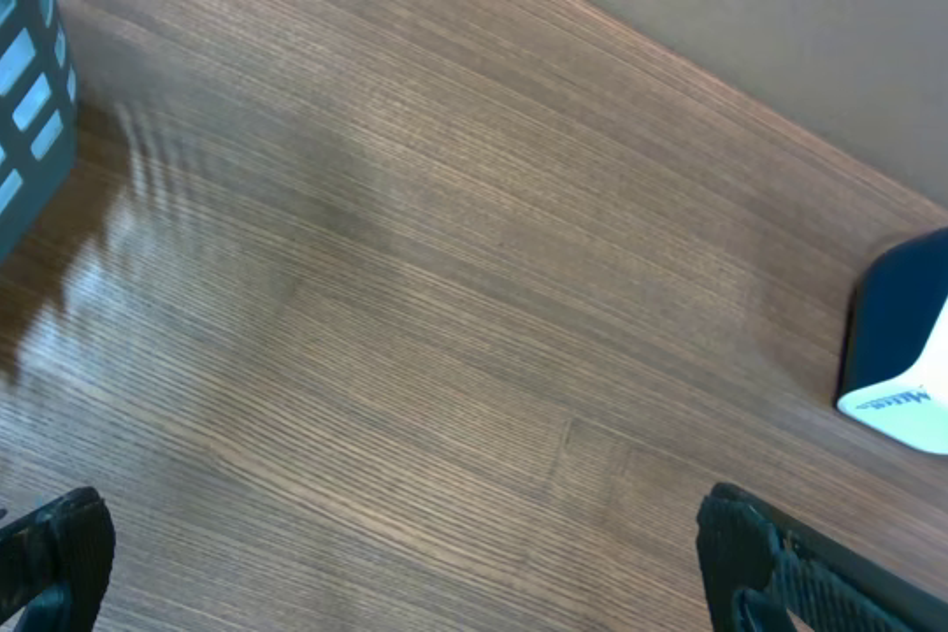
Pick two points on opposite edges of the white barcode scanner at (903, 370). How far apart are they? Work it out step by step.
Real size ≈ 12.0 cm
Edge pixels: (903, 244), (903, 441)
Size in the image = 441 - 244 = 197 px
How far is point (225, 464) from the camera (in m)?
0.263
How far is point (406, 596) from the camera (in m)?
0.266
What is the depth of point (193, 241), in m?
0.289
